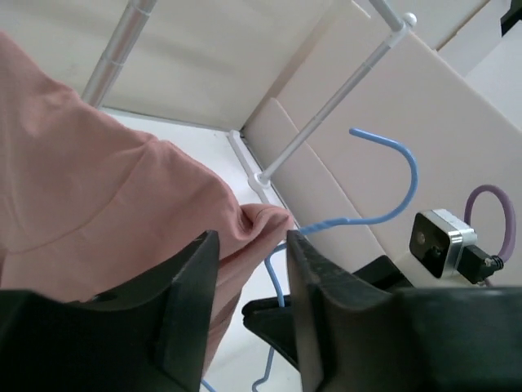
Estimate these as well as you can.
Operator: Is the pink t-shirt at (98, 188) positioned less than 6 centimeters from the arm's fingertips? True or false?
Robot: false
